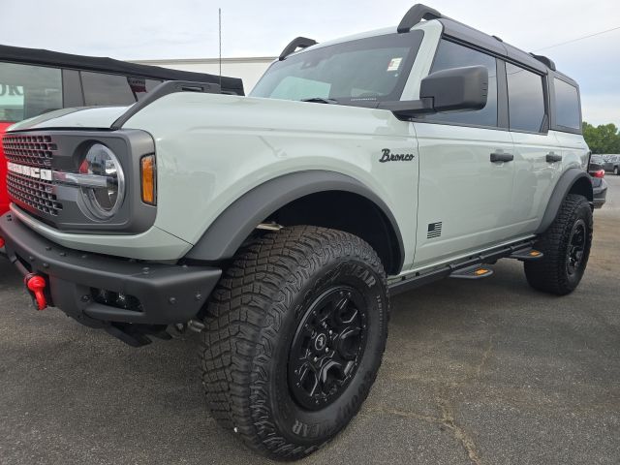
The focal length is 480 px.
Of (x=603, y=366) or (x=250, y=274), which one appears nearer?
(x=250, y=274)

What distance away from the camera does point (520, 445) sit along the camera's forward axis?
6.72 feet

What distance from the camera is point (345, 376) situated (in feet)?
6.89

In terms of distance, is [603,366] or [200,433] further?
[603,366]

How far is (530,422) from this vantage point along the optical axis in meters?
2.22

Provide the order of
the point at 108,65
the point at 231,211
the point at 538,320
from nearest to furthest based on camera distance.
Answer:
the point at 231,211, the point at 538,320, the point at 108,65

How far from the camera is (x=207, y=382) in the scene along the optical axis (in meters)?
1.72

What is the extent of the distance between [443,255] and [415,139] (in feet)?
2.61

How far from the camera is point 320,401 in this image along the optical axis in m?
1.99

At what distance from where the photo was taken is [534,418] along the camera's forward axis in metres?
2.26

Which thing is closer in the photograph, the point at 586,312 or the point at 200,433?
the point at 200,433

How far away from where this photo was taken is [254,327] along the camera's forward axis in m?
1.66

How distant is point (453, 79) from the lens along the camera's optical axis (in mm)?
2086

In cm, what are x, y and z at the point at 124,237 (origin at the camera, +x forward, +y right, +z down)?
(157, -61, 2)

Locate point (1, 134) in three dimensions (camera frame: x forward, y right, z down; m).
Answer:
(3.67, -2.38, -0.76)

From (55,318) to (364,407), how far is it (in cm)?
235

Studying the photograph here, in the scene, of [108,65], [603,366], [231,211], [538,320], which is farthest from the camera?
[108,65]

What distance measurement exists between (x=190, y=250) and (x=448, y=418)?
1.47 m

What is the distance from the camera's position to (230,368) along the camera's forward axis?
5.46 ft

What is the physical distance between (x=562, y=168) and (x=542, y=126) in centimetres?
40

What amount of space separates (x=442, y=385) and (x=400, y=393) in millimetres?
261

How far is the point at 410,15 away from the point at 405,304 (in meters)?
2.19

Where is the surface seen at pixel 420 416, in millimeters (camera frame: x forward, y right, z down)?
(2268, 528, 873)
